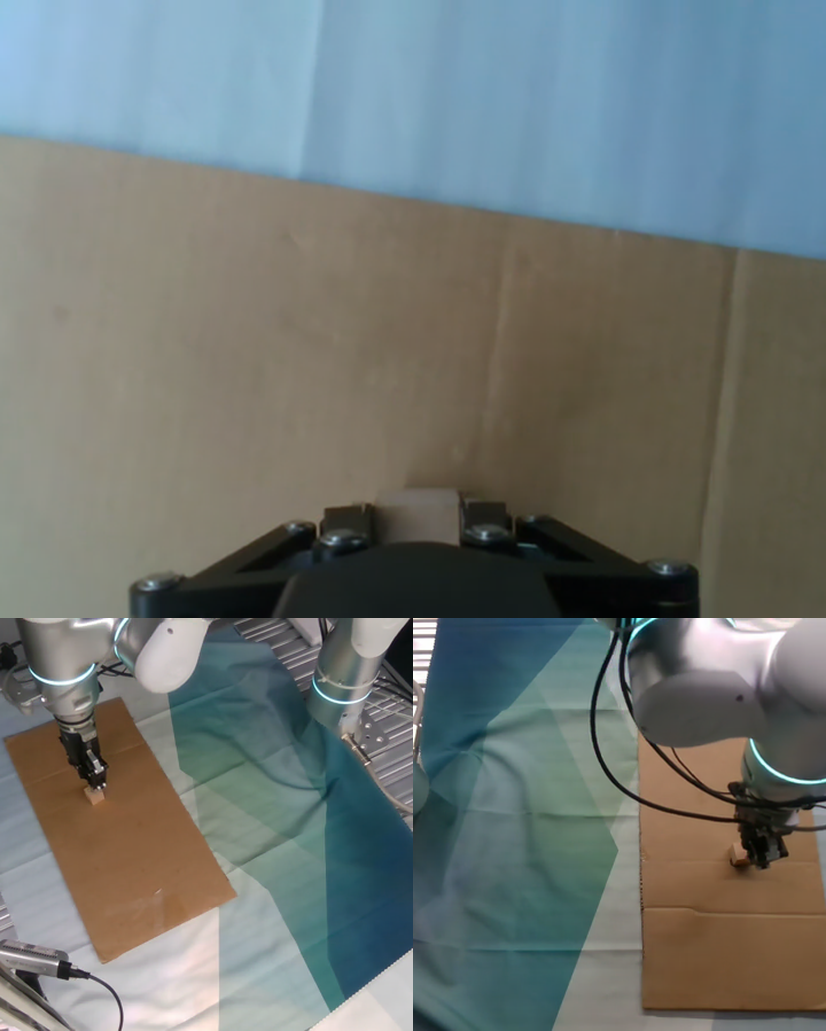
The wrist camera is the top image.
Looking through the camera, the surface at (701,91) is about 30 cm away.
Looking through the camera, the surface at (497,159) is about 30 cm away.
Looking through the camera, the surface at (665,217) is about 30 cm away.
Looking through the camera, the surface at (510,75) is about 31 cm away.
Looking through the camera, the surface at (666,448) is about 29 cm away.
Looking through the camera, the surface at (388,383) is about 30 cm away.
